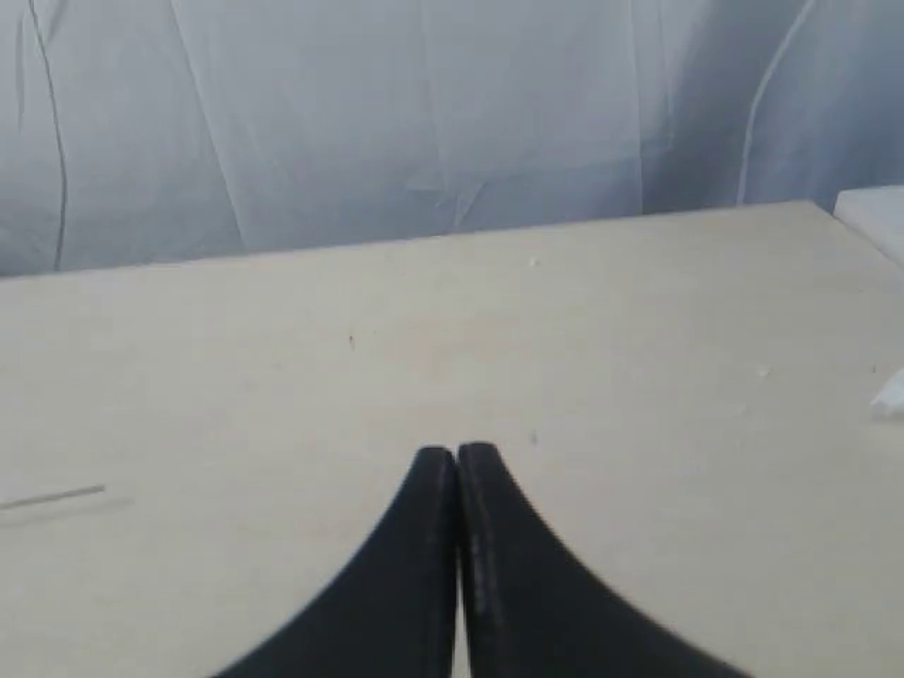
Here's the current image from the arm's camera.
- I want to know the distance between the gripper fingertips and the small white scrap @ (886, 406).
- My estimate: 38.9cm.
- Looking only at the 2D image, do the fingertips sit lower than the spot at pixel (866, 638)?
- No.
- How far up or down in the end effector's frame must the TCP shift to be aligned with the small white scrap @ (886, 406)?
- You'd move 12.3cm down.
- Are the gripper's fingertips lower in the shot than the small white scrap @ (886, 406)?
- Yes.
